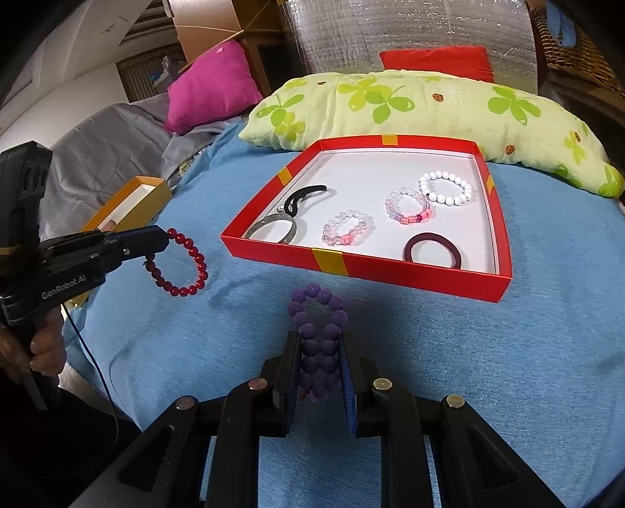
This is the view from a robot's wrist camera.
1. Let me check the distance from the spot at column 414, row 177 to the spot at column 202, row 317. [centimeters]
28.6
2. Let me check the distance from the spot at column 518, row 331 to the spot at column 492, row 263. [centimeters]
6.4
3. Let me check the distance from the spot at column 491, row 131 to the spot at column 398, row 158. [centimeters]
16.5
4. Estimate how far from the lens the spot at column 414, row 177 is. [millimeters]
263
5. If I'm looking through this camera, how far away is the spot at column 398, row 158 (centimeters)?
30.6
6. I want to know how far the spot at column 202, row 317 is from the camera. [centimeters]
20.8
